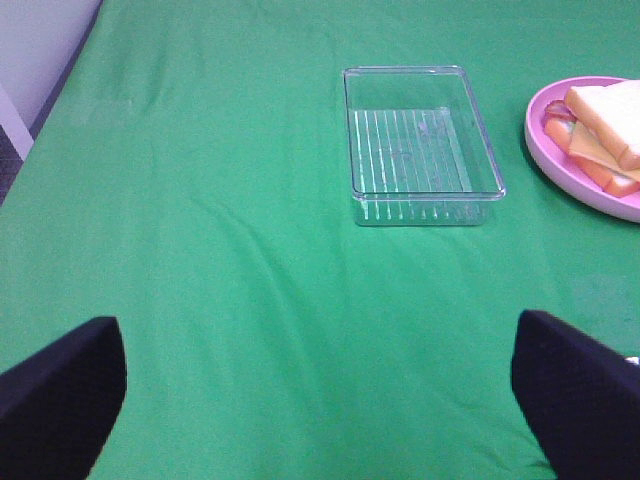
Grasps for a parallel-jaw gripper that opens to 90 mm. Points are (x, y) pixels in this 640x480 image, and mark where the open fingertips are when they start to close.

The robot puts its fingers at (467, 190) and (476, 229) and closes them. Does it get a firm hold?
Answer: Yes

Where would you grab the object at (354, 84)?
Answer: [[444, 133], [496, 136]]

